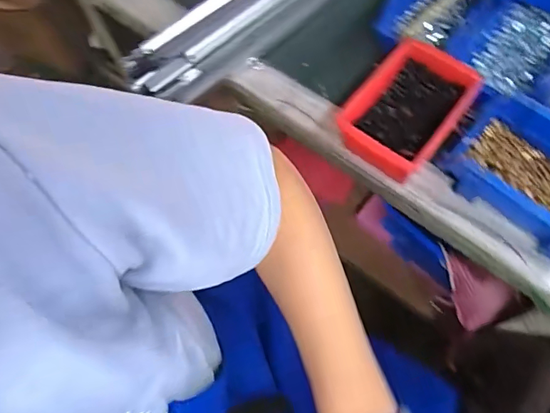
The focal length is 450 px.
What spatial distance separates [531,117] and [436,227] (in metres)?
0.149

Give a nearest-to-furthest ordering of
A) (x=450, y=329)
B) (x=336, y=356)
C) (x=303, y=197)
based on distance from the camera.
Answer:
(x=336, y=356) < (x=303, y=197) < (x=450, y=329)

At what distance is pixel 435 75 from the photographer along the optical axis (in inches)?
18.89

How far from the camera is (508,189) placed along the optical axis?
0.392 metres

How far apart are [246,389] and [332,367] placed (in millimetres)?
144

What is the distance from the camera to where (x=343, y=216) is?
0.895 m

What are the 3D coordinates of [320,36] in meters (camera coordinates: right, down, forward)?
(0.061, -0.224, 0.564)

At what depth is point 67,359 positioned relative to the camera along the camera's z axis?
174 millimetres

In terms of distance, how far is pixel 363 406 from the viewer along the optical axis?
323 mm

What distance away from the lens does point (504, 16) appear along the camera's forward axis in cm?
47.3

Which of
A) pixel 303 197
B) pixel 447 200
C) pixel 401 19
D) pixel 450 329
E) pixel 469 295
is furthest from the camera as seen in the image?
pixel 450 329

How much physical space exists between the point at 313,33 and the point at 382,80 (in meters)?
0.134

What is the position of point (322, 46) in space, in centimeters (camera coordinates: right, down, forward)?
(6.3, -21.0, 56.2)

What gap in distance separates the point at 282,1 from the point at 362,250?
0.495 meters

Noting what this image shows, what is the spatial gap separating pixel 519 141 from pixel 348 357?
282 mm

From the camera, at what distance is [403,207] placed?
0.484 metres

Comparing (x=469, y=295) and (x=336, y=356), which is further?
(x=469, y=295)

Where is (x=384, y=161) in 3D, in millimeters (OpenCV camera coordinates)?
(115, -47, 454)

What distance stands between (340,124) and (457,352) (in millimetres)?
514

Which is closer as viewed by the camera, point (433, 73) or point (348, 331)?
point (348, 331)

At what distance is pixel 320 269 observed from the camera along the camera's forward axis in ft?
1.197

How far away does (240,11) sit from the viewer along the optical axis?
0.532m

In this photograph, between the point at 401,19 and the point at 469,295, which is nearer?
the point at 401,19
